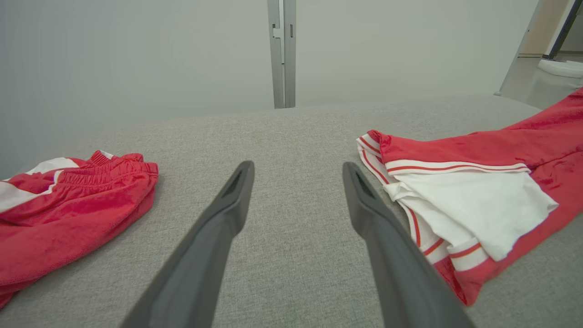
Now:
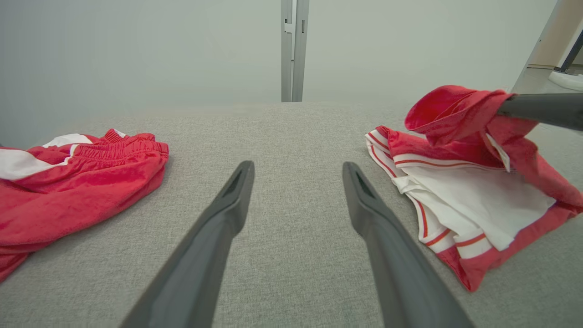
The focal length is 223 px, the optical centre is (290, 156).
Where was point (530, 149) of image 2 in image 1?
moved
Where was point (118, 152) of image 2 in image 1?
[104, 176]
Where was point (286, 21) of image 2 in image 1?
[274, 26]
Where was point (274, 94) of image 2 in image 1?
[266, 101]
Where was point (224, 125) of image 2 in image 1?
[216, 138]
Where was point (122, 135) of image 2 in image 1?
[109, 157]
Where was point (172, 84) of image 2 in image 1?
[162, 96]
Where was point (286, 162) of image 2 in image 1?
[281, 174]
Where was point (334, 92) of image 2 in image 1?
[326, 95]
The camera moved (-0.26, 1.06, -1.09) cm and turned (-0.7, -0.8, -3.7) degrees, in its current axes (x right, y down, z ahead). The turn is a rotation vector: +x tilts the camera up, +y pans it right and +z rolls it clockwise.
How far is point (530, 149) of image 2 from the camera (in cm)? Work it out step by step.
Match in image 1: it moved, so can't triangulate
Depth by eye ≈ 17.3 cm
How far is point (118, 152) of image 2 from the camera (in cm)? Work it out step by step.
Match in image 1: (104, 176)
Lens distortion: too large to triangulate
Depth by eye ≈ 24.8 cm
